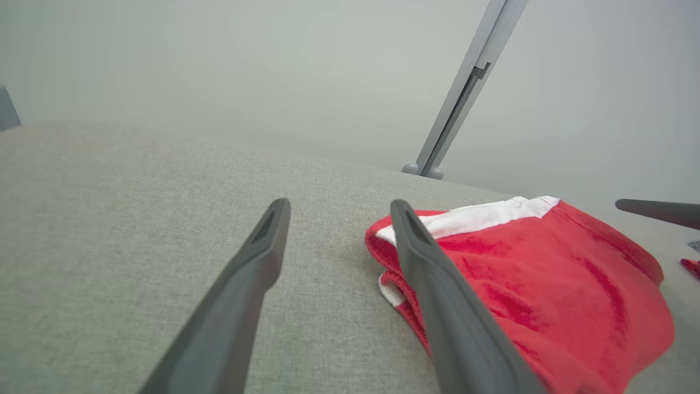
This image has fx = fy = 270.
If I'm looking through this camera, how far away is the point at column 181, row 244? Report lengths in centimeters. 19.1 cm
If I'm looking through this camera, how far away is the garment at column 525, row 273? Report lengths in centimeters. 21.9 cm
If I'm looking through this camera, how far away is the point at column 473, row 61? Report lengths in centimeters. 55.2 cm
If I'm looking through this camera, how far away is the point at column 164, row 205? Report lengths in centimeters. 21.8 cm
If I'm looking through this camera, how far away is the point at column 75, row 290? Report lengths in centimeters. 14.8 cm
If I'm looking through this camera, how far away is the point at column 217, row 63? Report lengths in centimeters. 53.9 cm
